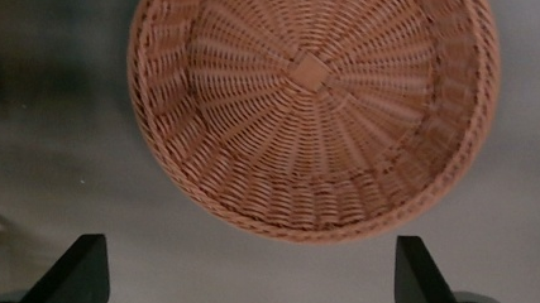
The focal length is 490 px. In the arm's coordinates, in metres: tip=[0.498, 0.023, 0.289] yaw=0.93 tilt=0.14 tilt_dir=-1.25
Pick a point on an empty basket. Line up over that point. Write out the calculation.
Empty basket: pixel (314, 63)
Spot straight below the gripper: (301, 58)
Error right in the picture ≈ 0.012 m
Error up in the picture ≈ -0.004 m
Picture right, in the arm's axes = (cos(yaw), sin(yaw)) = (cos(0.93), sin(0.93)) = (0.598, 0.802)
Picture up, in the arm's axes = (-sin(yaw), cos(yaw)) = (-0.802, 0.598)
Move = error right × picture right + error up × picture up = 0.012 × (0.598, 0.802) + (-0.004) × (-0.802, 0.598) = (0.010, 0.007) m
New position = tip + move = (0.498, 0.023) + (0.010, 0.007) = (0.508, 0.030) m
Length of the move = √(0.010² + 0.007²) = 0.012 m
Lined up already (within 0.02 m)? 0.012 < 0.02, so yes
